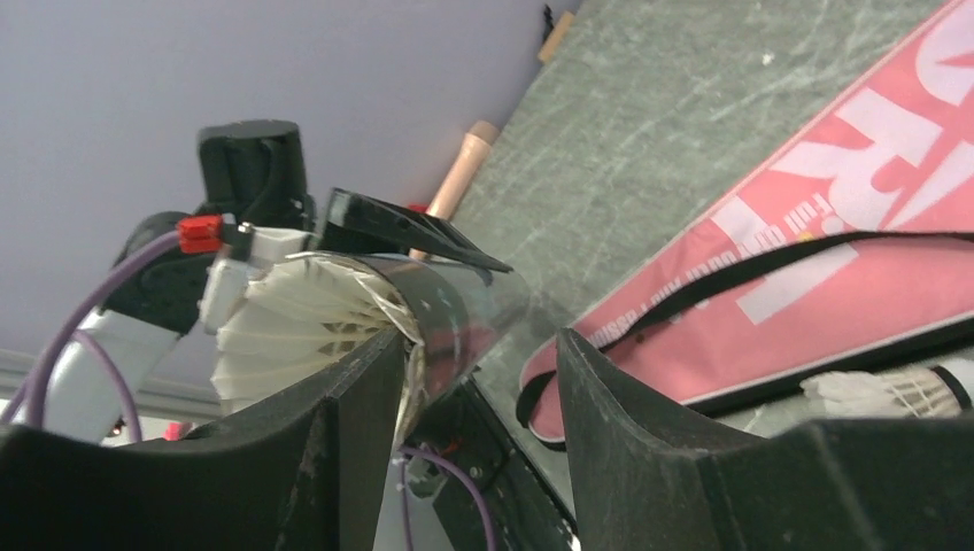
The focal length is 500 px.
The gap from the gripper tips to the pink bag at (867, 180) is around 34 cm.
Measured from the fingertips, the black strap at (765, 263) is 31 cm away.
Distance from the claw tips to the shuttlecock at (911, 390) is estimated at 27 cm.
